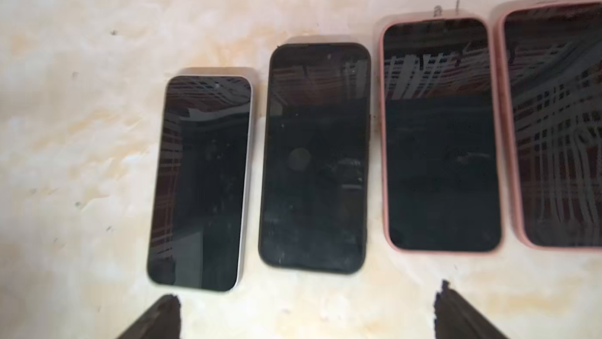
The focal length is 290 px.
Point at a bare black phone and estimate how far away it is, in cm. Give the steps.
Location: (314, 158)
Endpoints: (264, 155), (368, 158)
Apparent span = sqrt((368 - 264)**2 + (158 - 155)**2) = 104 px
Physical span ~ 7.4 cm
Distance = focal length * physical span / apparent span = 290 * 7.4 / 104 = 20.6 cm
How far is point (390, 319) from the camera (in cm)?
19.2
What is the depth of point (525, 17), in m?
0.20
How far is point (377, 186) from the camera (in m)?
0.20
